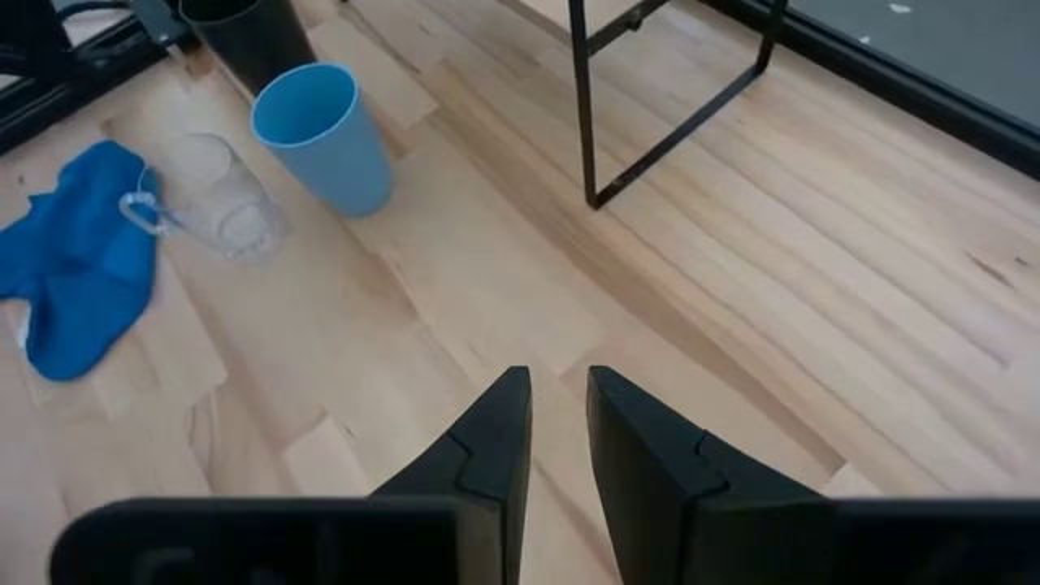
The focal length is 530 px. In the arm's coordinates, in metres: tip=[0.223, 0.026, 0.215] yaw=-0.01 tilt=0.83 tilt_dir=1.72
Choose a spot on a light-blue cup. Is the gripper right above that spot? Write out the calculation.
Light-blue cup: at (327, 137)
Spot straight below the gripper: (601, 500)
Gap right in the picture: about -0.165 m
Gap up in the picture: about 0.221 m
Picture right, in the arm's axes = (cos(yaw), sin(yaw)) = (cos(-0.01), sin(-0.01)) = (1.000, -0.010)
Picture up, in the arm's axes = (-sin(yaw), cos(yaw)) = (0.010, 1.000)
Move = gap right * picture right + gap up * picture up = -0.165 * (1.000, -0.010) + 0.221 * (0.010, 1.000) = (-0.163, 0.223) m
Target = tip + move = (0.223, 0.026) + (-0.163, 0.223) = (0.060, 0.249) m
Distance to move = sqrt((-0.163)^2 + 0.223^2) = 0.276 m
Lined up (within 0.02 m)? 0.276 >= 0.02, so no
